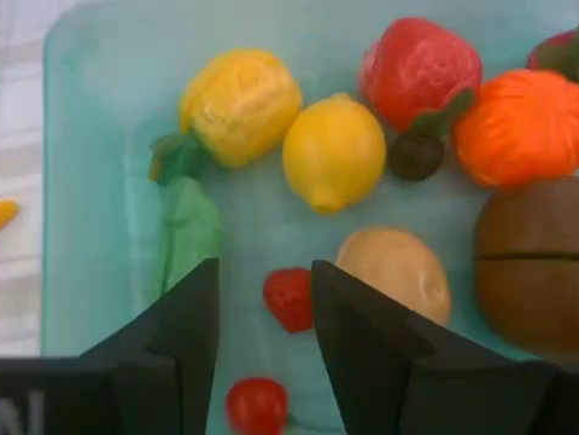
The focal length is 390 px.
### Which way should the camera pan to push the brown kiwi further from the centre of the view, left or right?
left

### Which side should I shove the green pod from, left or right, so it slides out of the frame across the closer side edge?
right

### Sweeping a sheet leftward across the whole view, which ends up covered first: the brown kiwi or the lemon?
the brown kiwi

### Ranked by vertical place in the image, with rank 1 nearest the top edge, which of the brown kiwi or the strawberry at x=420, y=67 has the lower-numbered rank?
the strawberry

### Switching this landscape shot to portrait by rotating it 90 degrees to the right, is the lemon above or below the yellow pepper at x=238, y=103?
below

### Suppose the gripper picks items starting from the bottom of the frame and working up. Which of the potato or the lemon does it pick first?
the potato

